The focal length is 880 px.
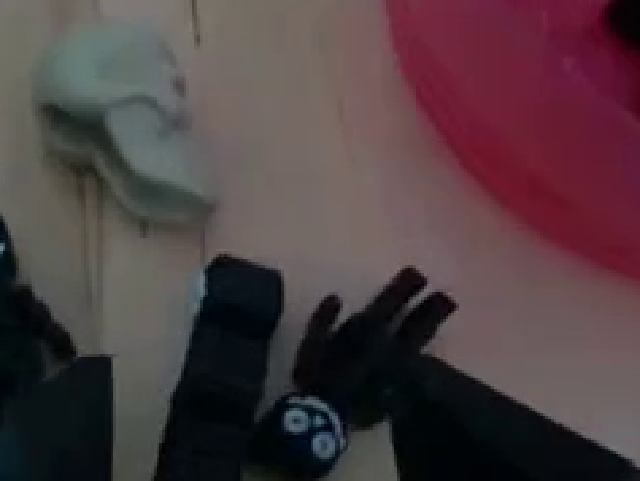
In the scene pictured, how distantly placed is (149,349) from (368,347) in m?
0.032

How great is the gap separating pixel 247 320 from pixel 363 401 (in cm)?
2.2

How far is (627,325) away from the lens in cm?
14.6

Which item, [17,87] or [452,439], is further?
[17,87]

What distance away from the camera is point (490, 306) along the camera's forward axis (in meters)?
0.142

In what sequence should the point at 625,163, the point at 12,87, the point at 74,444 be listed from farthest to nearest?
1. the point at 12,87
2. the point at 625,163
3. the point at 74,444

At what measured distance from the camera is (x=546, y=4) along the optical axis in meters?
0.162

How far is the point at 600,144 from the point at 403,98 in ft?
0.155

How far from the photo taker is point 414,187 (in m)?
0.146

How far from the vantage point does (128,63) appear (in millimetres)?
125

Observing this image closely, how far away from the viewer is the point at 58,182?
13.4 cm

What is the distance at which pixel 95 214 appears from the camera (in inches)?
5.24

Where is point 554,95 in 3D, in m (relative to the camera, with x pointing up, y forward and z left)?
(0.017, 0.108, -0.026)

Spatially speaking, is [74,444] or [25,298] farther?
[25,298]

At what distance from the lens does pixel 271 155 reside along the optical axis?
143 mm

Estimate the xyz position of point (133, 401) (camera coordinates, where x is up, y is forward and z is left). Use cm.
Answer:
(-2.3, 12.5, 2.7)

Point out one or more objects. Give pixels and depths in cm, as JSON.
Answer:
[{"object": "black bat trinket", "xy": [279, 401], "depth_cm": 12.6}, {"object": "whitish skull", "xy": [133, 117], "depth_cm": 12.3}]

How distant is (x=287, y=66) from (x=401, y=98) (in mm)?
20
